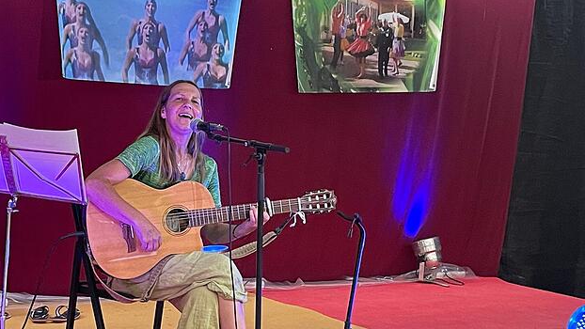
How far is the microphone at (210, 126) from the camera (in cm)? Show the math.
Opposite edges: (190, 123), (225, 128)
Actual span across the line of sight ≈ 13.7 cm
Span in the image = √((225 - 190)² + (128 - 123)²) = 35 px
Focal length ≈ 950 px
Distance = focal length × actual span / span in the image = 950 × 13.7 / 35 = 371.9 cm
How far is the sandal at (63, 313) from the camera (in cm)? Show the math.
Opposite edges: (51, 316), (80, 314)
Actual span across the line of sight ≈ 16.1 cm
Span in the image = √((80 - 51)² + (316 - 314)²) = 29 px
Distance = focal length × actual span / span in the image = 950 × 16.1 / 29 = 527.4 cm
